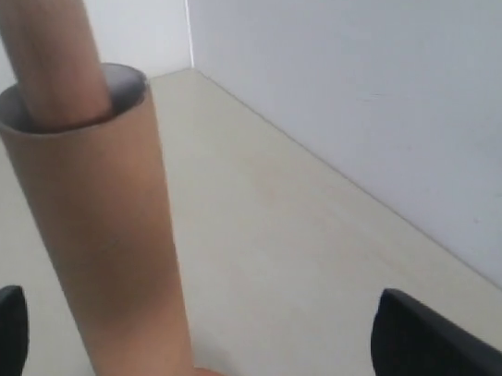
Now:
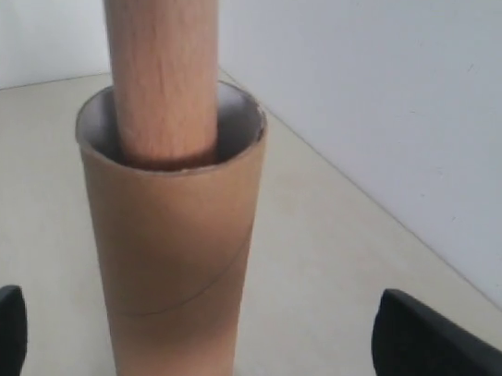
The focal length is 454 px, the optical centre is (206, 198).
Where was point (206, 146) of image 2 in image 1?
[100, 114]
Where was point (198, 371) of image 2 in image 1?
[137, 322]
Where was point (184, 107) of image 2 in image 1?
[66, 79]
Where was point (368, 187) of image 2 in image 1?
[350, 171]
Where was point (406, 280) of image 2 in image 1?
[388, 255]
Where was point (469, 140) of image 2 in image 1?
[431, 114]
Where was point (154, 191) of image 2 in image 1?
[48, 150]
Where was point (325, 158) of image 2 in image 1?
[309, 149]
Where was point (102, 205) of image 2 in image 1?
[16, 171]
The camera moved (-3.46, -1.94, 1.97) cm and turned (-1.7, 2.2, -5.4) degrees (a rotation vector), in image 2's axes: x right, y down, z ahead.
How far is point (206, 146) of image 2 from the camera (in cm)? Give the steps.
Same point in image 1: (100, 114)
Lens distortion: small
Corrected for the turn = (100, 114) rotated by (1.7, -2.2, 5.4) degrees = (90, 89)
Parallax in x = 90 - 206 = -116 px
Pixels from centre = 90 - 206 = -116 px
Depth = (focal length * move right - pixels from centre * move ahead) / parallax = (454 * (-3.46) - (-116) * 1.97) / (-116) = (-1570.84 - (-228.52)) / (-116) = -1342.32 / (-116) = 11.6 cm
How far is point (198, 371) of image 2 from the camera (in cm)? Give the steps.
Same point in image 1: (137, 322)
Lens distortion: small
Corrected for the turn = (137, 322) rotated by (1.7, -2.2, 5.4) degrees = (109, 301)
Parallax in x = 109 - 198 = -89 px
Pixels from centre = 109 - 206 = -97 px
Depth = (focal length * move right - pixels from centre * move ahead) / parallax = (454 * (-3.46) - (-97) * 1.97) / (-89) = (-1570.84 - (-191.09)) / (-89) = -1379.75 / (-89) = 15.5 cm
